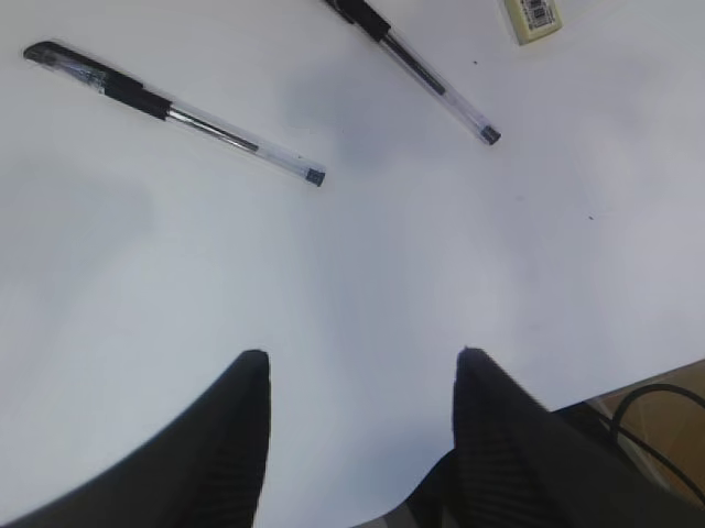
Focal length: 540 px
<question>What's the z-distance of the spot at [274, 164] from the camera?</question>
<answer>In camera coordinates, the spot at [274, 164] has a depth of 28.3 cm.</answer>
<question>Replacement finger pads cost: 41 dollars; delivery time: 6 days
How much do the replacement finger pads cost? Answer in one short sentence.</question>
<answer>The replacement finger pads cost 41 dollars.</answer>
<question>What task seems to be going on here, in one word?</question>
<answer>Tidying</answer>
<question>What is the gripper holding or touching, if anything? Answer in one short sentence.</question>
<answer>The gripper isn't holding or touching anything.</answer>
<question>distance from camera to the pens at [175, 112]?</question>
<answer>The distance from the camera to the pens at [175, 112] comes out to 27.1 cm.</answer>
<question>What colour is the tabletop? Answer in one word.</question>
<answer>White</answer>
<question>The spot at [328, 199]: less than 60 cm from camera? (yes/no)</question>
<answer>Yes.</answer>
